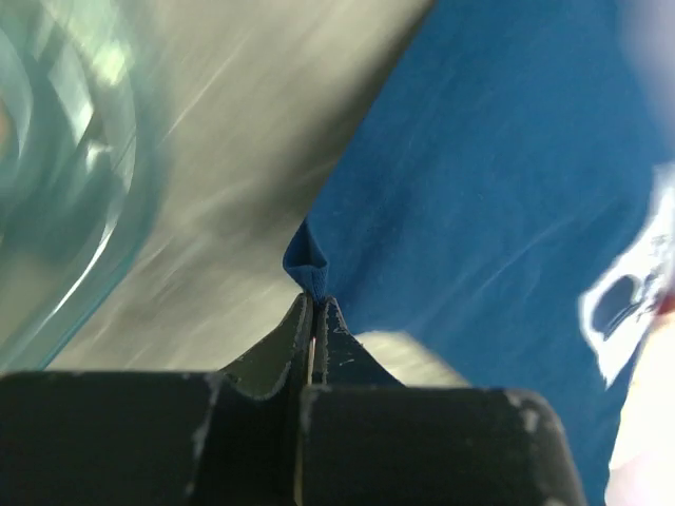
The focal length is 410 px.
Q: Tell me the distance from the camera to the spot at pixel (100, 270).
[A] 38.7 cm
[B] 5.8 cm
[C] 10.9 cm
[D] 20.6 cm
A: D
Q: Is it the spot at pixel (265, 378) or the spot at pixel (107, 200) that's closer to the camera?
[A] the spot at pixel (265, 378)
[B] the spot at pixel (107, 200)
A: A
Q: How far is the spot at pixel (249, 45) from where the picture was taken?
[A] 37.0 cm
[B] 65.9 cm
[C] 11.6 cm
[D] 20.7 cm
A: D
